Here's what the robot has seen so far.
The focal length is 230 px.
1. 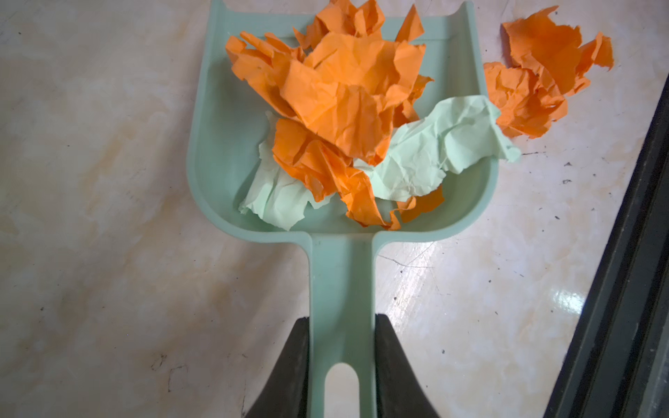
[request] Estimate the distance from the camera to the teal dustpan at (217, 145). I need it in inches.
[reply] About 4.5 inches.
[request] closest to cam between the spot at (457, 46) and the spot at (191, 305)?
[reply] The spot at (457, 46).
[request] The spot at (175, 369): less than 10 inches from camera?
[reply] Yes.
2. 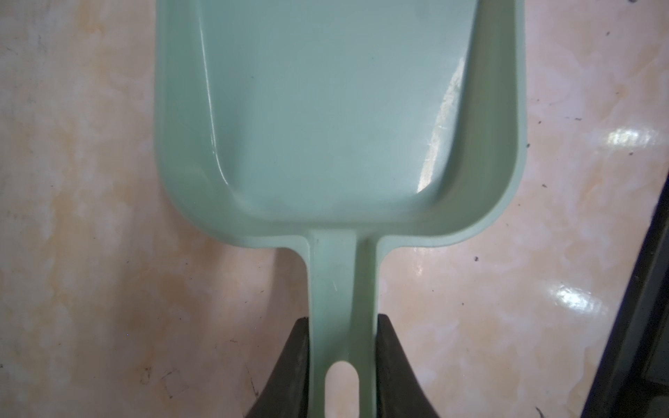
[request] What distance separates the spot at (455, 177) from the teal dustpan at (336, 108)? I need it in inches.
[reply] About 2.5 inches.
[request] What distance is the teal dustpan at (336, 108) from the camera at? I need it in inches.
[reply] About 4.2 inches.
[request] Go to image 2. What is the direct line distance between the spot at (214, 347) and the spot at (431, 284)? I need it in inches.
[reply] About 4.7 inches.
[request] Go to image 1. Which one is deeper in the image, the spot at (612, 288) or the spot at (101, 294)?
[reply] The spot at (612, 288).
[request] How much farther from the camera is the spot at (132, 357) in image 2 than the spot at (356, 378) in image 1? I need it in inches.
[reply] 2.3 inches.
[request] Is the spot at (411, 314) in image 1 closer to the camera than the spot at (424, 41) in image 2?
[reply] No.
